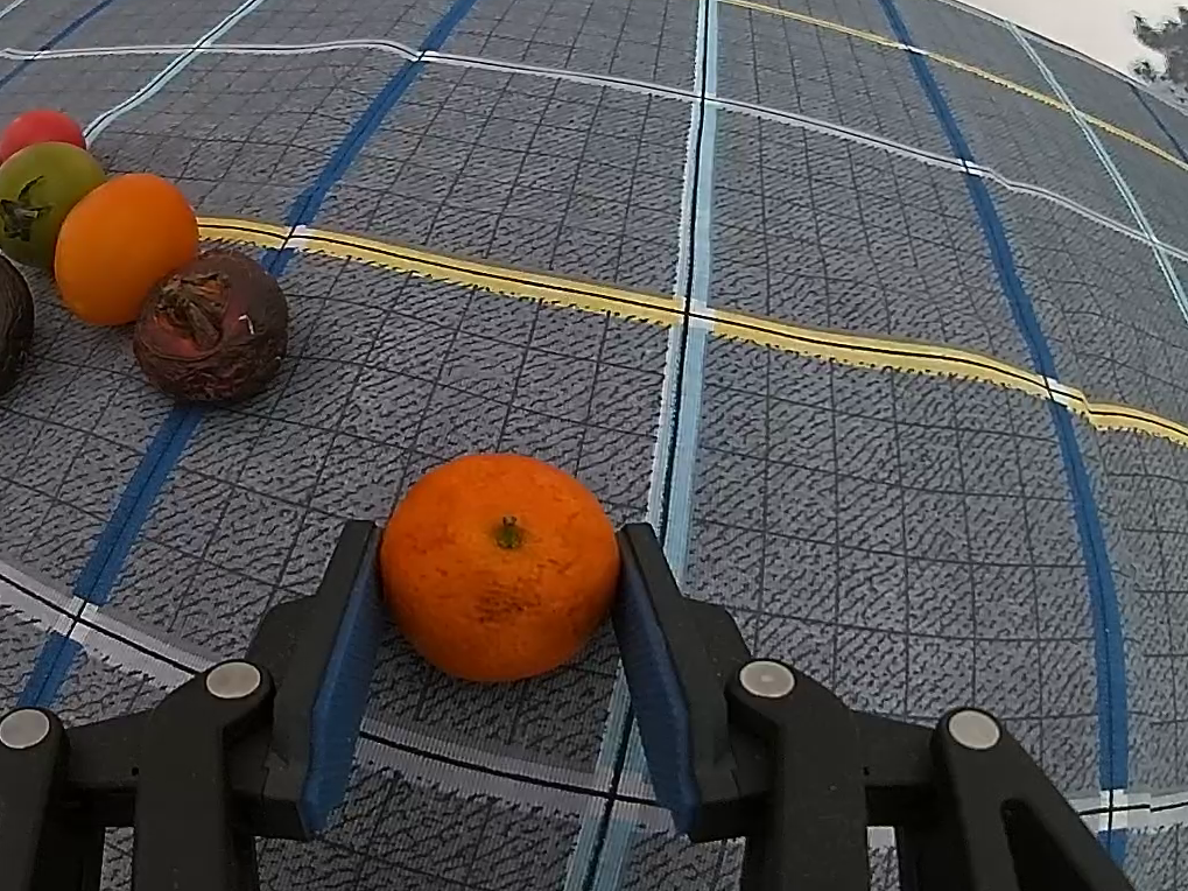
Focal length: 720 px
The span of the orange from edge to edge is 37 mm.
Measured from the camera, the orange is 98 mm away.
